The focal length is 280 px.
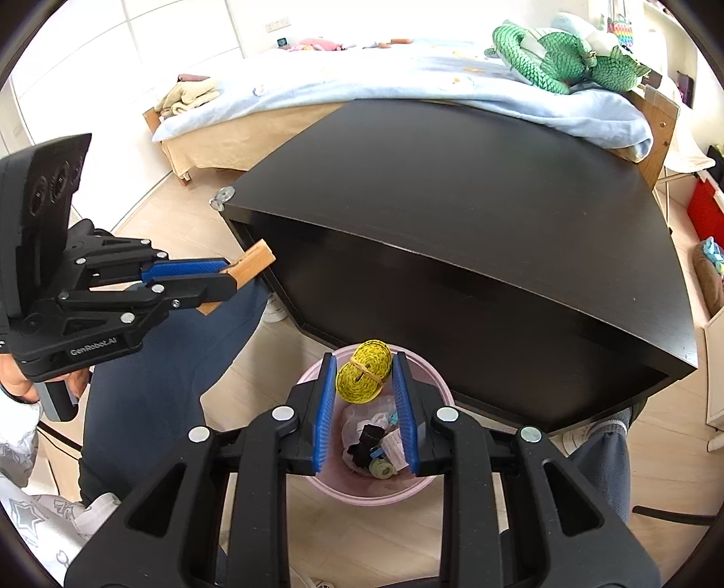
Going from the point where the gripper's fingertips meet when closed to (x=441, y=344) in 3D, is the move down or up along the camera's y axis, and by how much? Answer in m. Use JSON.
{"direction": "down", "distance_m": 0.030}

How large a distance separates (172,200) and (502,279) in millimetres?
1668

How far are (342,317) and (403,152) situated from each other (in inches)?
10.71

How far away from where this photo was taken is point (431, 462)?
0.064m

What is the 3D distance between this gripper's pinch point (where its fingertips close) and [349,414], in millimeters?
394

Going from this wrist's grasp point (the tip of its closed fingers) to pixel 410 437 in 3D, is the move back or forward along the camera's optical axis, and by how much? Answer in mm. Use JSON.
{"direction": "back", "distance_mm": 55}

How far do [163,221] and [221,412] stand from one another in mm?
1101

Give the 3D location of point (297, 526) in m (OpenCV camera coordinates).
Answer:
(-0.124, 0.450, 0.386)

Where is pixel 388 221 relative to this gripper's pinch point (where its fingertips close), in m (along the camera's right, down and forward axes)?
(0.023, -0.099, 0.109)

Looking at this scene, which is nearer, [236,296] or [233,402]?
[236,296]

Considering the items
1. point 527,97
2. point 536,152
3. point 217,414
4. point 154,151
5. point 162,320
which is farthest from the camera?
point 154,151

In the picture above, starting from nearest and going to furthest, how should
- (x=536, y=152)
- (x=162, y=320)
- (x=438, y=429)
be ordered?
(x=438, y=429)
(x=162, y=320)
(x=536, y=152)

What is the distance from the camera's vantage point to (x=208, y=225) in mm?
992

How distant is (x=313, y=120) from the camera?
0.596 metres

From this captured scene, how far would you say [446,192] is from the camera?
0.253m

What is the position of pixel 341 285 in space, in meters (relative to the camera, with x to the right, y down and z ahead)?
(-0.026, -0.011, 0.364)

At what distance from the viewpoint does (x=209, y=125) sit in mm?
771

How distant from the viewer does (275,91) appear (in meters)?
0.577

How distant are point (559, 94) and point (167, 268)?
0.675 metres

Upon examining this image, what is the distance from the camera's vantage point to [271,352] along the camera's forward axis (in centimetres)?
62.6

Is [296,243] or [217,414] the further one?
[217,414]

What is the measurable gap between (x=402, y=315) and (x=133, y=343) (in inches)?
11.40

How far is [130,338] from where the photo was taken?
0.093 metres

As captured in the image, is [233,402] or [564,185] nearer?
[564,185]

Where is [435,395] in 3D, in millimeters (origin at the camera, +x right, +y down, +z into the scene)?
(26, 36, 91)

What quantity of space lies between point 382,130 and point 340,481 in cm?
52.2

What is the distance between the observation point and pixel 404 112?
405mm
